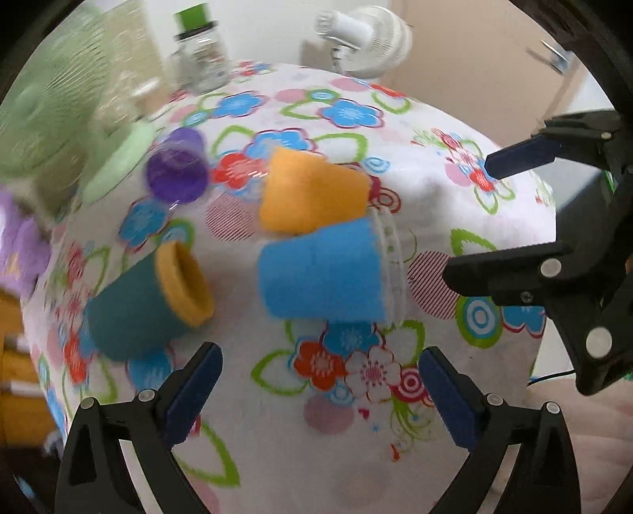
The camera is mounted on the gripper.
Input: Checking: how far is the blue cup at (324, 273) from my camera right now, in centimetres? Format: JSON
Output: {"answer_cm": 12.9}
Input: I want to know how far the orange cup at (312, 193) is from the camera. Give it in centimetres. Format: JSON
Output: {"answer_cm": 15.7}
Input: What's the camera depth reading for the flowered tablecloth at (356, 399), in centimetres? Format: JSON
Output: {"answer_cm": 15.9}
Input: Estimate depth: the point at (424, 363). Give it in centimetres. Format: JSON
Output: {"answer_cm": 10.5}
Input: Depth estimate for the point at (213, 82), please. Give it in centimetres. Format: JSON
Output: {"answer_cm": 30.0}
